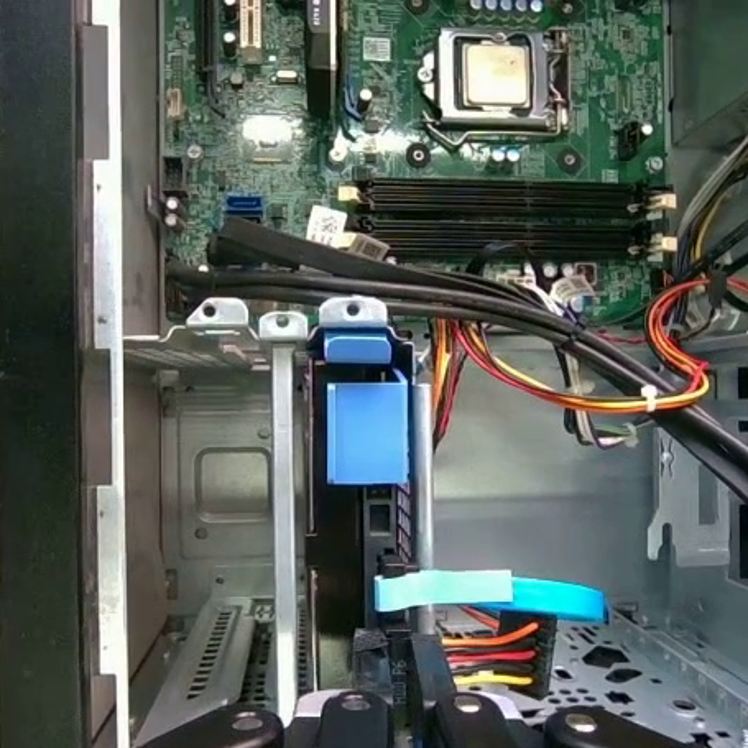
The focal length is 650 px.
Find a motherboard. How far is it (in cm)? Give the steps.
Location: (413, 132)
Edge pixels: (163, 161), (664, 161)
Apparent span = 664 − 163 = 501 px
Actual span ≈ 24.2 cm
Depth = focal length × actual span / apparent span = 650 × 24.2 / 501 = 31.4 cm
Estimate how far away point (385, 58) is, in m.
0.31
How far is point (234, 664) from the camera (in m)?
0.23
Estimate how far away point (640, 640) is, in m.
0.29
